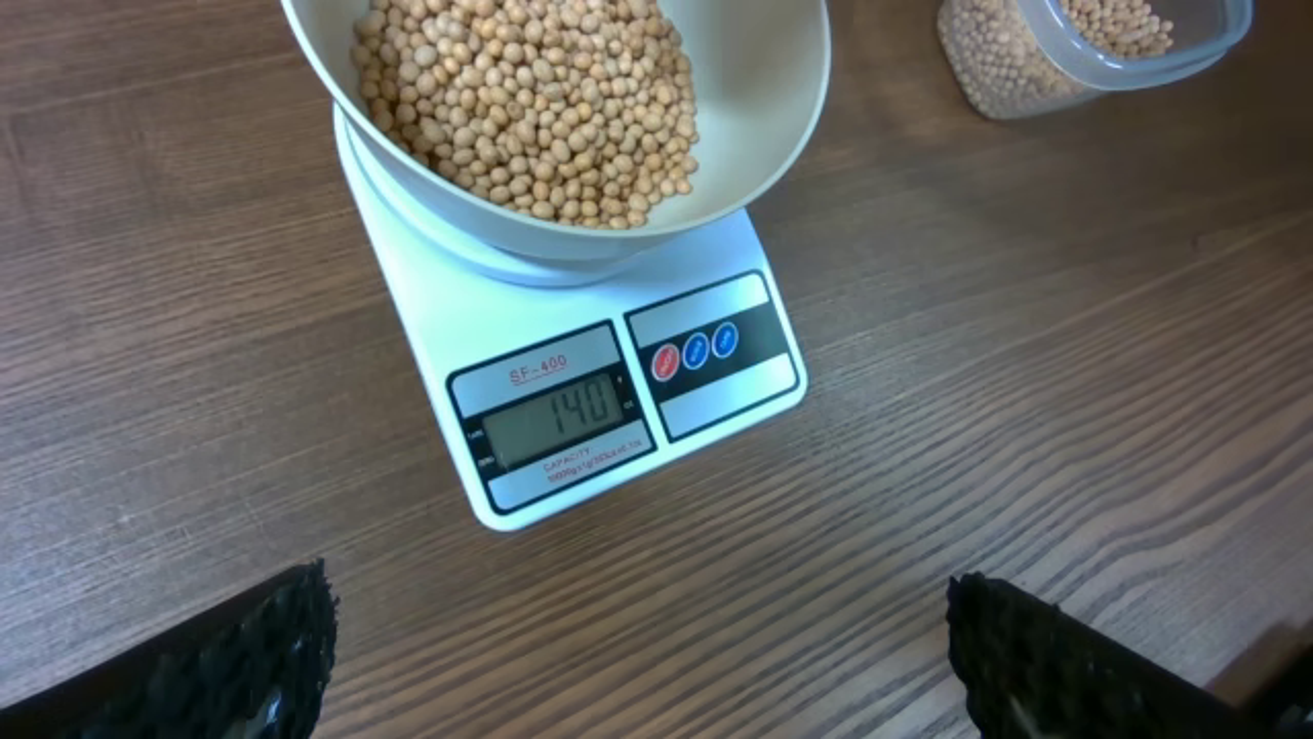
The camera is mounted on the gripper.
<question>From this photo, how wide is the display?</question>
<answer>2.0 cm</answer>
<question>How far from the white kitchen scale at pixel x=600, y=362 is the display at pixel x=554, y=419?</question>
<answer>2.9 cm</answer>
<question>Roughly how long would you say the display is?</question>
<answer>5.1 cm</answer>
